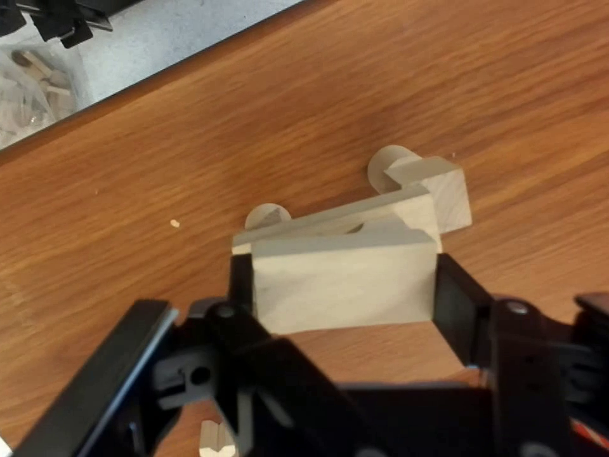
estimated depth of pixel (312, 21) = 233 mm.
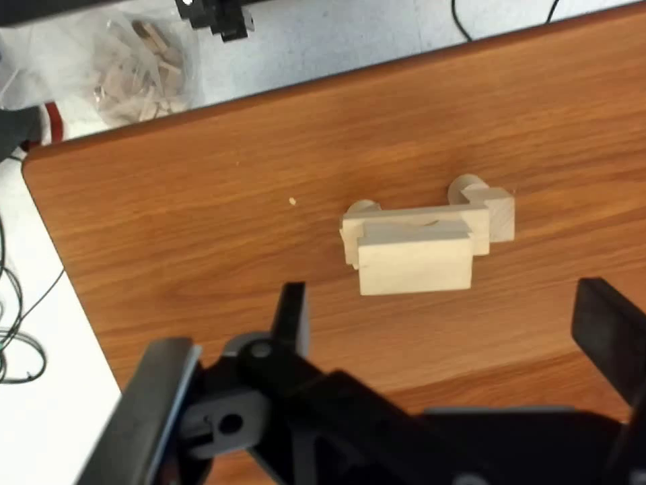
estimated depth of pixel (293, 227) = 375 mm.
